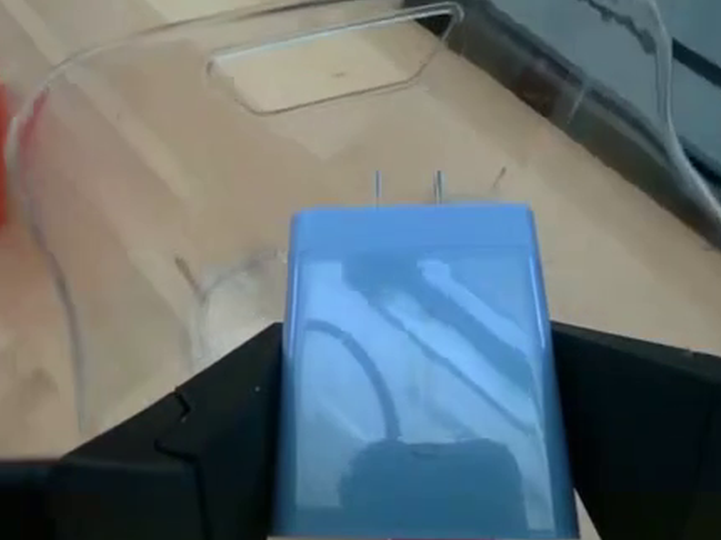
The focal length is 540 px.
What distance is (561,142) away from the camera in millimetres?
259

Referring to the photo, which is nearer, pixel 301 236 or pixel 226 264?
pixel 301 236

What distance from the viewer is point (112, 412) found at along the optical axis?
20.0 centimetres

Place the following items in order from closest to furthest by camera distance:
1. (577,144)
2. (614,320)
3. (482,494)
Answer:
(482,494)
(614,320)
(577,144)

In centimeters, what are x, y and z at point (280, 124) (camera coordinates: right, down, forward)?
(-3.8, -6.9, 25.7)

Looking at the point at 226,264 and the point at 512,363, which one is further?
the point at 226,264

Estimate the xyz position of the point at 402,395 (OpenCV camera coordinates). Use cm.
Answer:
(0.7, 2.0, 8.5)

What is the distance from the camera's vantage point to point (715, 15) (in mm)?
1576

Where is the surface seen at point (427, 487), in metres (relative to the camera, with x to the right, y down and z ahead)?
(0.010, 0.032, 0.080)

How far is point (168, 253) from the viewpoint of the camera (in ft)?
0.74

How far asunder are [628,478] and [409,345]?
0.04 metres

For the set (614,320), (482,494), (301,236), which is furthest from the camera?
(614,320)

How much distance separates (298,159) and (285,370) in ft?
0.57

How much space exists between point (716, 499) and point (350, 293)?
5.7 centimetres

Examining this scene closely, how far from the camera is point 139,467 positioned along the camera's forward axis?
2.00 inches

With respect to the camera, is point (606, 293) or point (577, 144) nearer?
point (606, 293)

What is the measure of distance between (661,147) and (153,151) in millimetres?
231

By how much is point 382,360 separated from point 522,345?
2.3 cm

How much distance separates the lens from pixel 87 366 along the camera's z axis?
0.676 ft

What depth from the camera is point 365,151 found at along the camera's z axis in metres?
0.25

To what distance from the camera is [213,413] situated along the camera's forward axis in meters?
0.07

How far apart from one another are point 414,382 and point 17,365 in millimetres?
183

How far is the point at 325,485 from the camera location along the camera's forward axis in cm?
8.2
